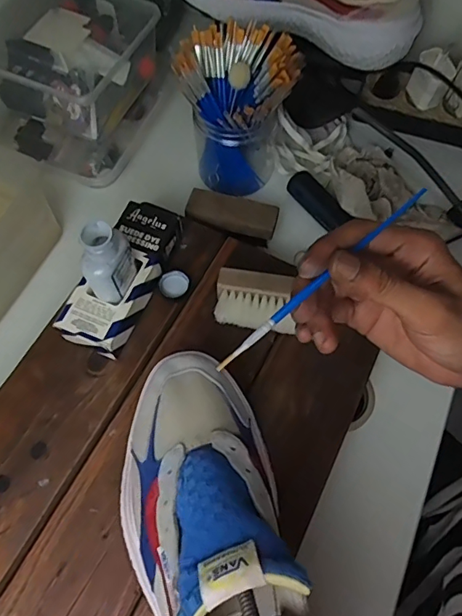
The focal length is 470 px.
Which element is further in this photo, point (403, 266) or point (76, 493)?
point (76, 493)

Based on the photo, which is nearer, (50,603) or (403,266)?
(403,266)

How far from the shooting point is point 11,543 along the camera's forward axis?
0.36 meters

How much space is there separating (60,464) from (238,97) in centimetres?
39.0

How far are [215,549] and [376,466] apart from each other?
0.32 metres

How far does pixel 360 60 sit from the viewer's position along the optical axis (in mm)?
523

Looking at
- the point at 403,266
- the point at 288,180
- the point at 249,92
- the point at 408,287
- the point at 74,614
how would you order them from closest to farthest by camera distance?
1. the point at 408,287
2. the point at 403,266
3. the point at 74,614
4. the point at 249,92
5. the point at 288,180

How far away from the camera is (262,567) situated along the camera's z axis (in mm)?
230

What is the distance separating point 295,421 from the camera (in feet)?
1.32

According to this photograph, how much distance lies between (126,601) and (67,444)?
127 mm

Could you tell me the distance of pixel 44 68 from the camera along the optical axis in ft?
1.61

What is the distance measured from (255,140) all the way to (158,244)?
0.597 feet

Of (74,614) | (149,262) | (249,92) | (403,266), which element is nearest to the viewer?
(403,266)

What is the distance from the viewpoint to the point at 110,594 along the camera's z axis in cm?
35.3

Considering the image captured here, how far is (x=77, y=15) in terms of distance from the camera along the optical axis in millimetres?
521

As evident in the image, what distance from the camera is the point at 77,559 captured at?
36.0 centimetres

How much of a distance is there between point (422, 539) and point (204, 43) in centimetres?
52.5

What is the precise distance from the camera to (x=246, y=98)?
0.49 m

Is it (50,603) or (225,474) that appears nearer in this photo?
(225,474)

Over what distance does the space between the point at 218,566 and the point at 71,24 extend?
1.804ft

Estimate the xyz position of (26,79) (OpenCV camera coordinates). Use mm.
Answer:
(-206, -231, 477)

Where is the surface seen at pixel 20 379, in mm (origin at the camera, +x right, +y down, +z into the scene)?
(-184, 62, 411)

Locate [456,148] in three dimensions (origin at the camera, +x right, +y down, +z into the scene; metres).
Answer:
(0.282, -0.199, 0.589)
